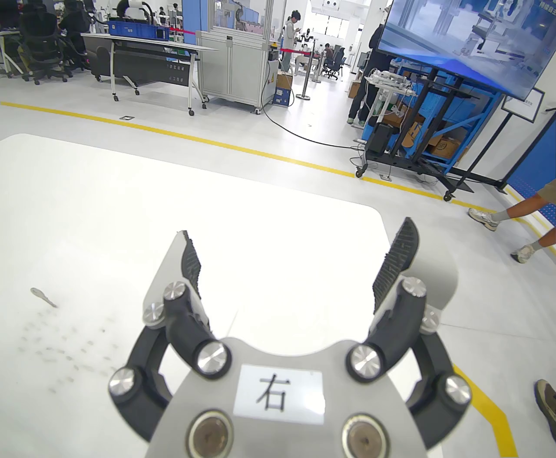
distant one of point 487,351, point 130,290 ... Point 487,351.
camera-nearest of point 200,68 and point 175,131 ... Point 175,131.
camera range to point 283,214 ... 0.4 metres.
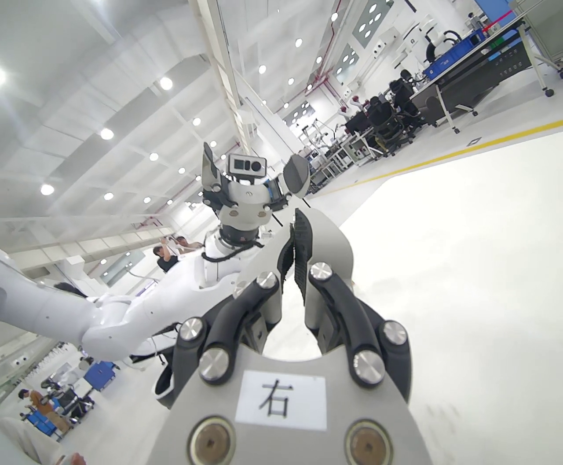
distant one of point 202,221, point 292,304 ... Point 202,221.
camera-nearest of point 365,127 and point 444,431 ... Point 444,431.
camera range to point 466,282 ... 0.2 metres.
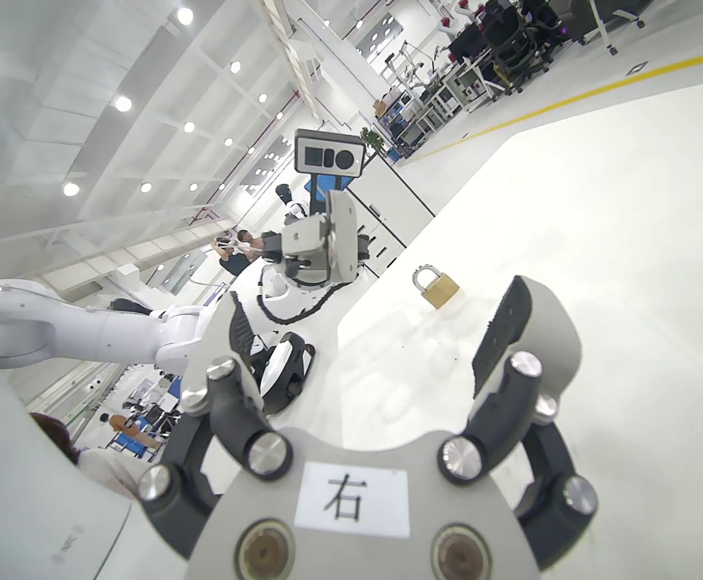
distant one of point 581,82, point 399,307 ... Point 581,82.
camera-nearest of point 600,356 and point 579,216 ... Point 600,356.
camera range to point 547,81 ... 2.9 metres.
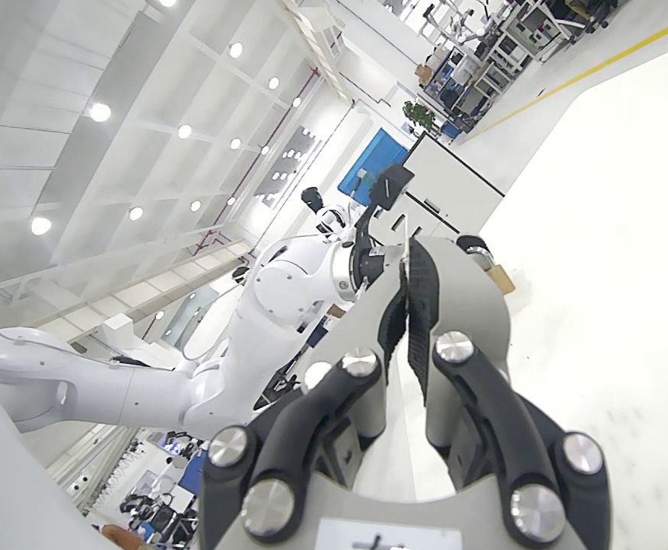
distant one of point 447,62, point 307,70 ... Point 307,70.
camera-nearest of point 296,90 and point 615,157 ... Point 615,157.
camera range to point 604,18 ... 3.3 metres.
